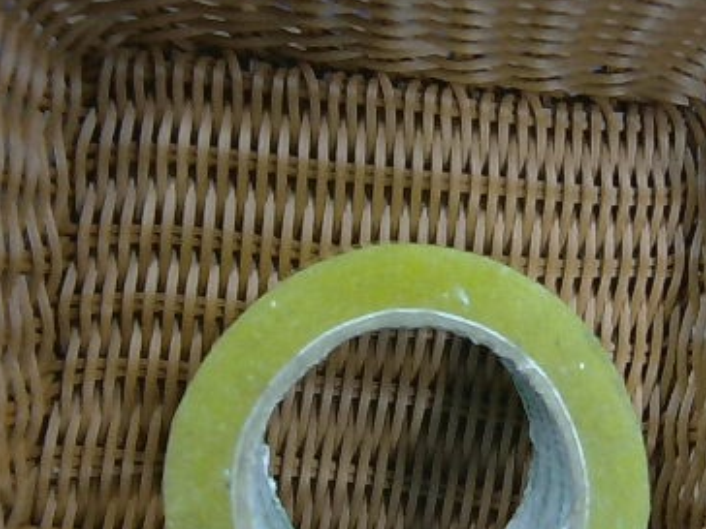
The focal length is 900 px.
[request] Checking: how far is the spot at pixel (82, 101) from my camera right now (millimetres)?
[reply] 250 millimetres
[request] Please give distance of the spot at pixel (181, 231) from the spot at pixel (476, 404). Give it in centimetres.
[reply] 9 centimetres
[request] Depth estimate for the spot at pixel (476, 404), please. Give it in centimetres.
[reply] 25 centimetres
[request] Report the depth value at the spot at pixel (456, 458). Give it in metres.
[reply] 0.25 metres
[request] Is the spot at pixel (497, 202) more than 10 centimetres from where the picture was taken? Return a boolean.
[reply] True
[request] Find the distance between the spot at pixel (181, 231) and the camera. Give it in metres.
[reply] 0.25 metres
